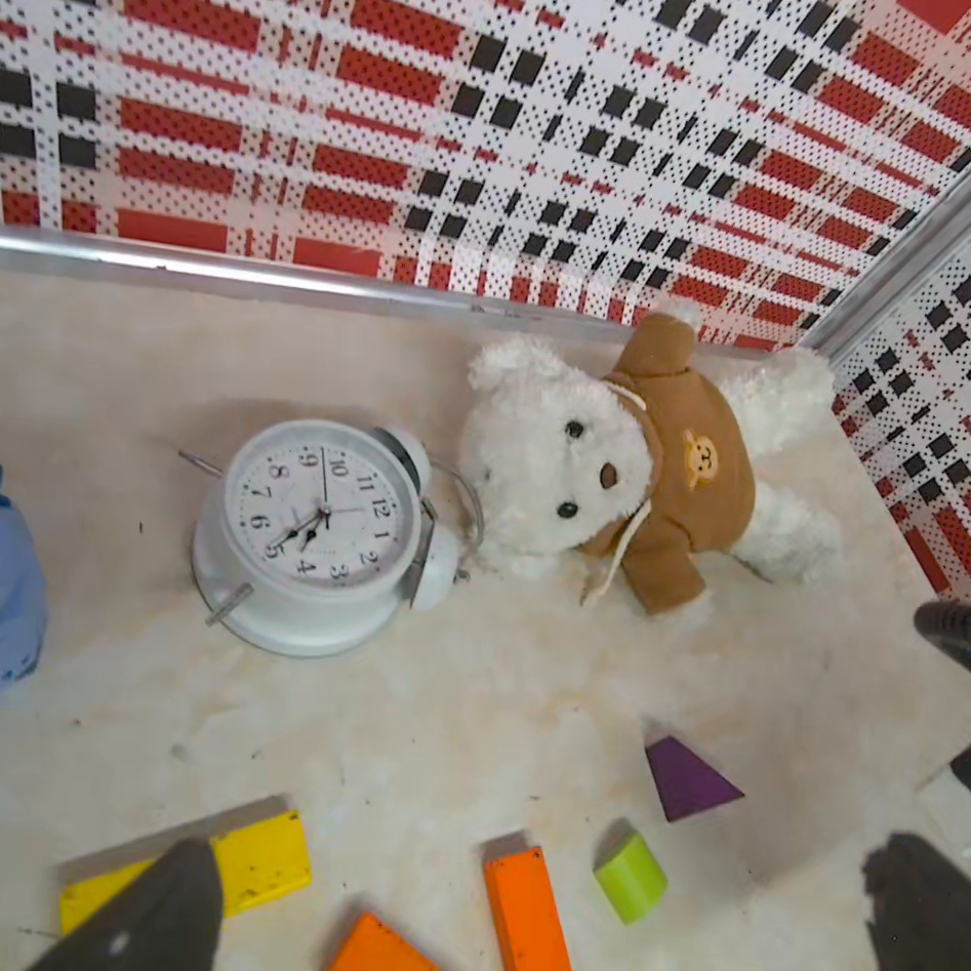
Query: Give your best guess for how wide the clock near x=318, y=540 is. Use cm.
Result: approx. 12.1 centimetres
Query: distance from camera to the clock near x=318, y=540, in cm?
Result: approx. 35.1 centimetres
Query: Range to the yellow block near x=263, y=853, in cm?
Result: approx. 29.6 centimetres
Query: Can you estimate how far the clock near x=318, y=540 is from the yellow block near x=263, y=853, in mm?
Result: approx. 133 millimetres
